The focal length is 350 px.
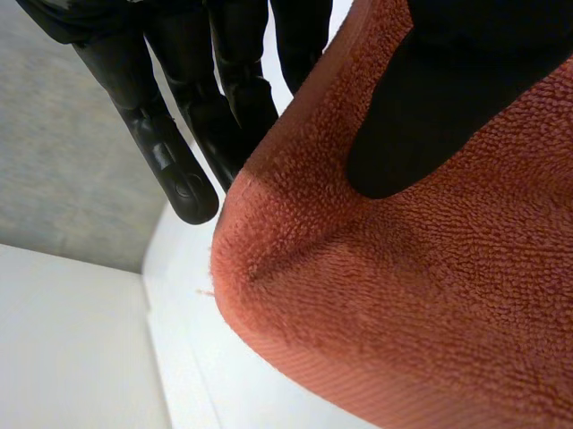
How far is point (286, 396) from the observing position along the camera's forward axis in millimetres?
254

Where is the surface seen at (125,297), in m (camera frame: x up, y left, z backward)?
(-0.131, 0.266, -0.576)

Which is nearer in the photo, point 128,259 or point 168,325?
point 168,325

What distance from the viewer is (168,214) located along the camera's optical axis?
629mm

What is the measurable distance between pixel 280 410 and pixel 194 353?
0.156m

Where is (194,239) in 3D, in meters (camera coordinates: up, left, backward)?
(-0.030, 0.125, -0.476)

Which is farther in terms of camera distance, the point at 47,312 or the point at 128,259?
the point at 128,259

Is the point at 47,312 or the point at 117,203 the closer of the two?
the point at 47,312

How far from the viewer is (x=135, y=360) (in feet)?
1.519

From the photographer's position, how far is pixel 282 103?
0.386 metres

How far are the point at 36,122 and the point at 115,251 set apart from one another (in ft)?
0.817

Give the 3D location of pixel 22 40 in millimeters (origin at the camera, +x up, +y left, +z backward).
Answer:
(253, 378, -498)

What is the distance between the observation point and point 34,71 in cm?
51.5

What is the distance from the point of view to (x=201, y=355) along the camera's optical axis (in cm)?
36.4

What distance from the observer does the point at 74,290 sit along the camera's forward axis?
541 mm

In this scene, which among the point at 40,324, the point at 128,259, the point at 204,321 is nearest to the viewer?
the point at 204,321

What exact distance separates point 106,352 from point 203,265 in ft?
0.603

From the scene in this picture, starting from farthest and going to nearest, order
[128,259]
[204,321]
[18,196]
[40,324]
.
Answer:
[128,259], [18,196], [40,324], [204,321]

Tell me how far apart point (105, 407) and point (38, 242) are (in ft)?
1.112

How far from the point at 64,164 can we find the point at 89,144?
52mm

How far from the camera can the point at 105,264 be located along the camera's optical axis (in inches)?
25.53

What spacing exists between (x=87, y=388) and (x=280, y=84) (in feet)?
1.372

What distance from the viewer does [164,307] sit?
19.62 inches
